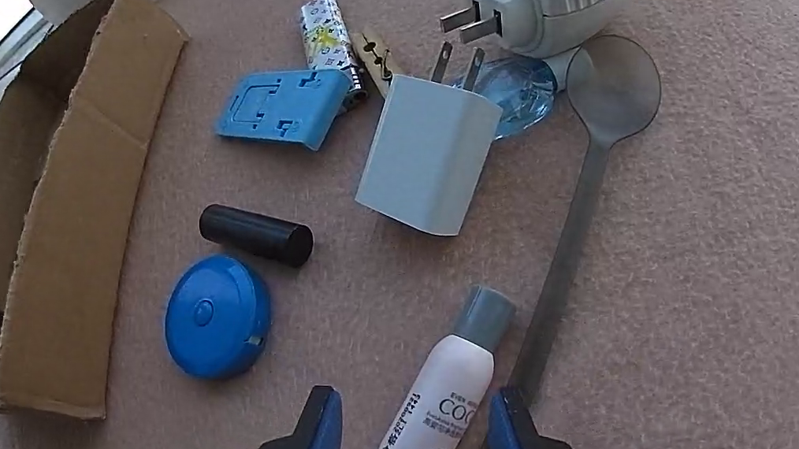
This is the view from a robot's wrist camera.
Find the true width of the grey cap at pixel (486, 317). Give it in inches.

About 0.6 inches across.

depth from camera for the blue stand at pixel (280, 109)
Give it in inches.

Somewhere near 7.8 inches.

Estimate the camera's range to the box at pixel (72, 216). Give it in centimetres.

It's roughly 18.7 centimetres from the lens.

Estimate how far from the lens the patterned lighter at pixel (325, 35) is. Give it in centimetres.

Looks like 21.2 centimetres.

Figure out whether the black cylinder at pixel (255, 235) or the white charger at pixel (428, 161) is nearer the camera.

Going with the white charger.

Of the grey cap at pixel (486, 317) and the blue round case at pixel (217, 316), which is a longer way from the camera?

I think the blue round case.

